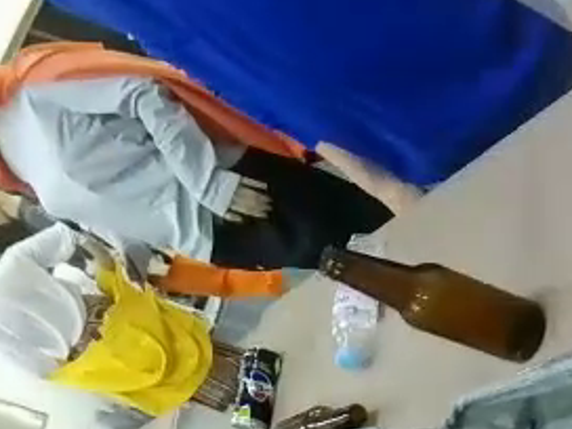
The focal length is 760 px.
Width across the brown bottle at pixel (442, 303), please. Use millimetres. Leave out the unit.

52

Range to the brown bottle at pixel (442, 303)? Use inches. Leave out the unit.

22.5

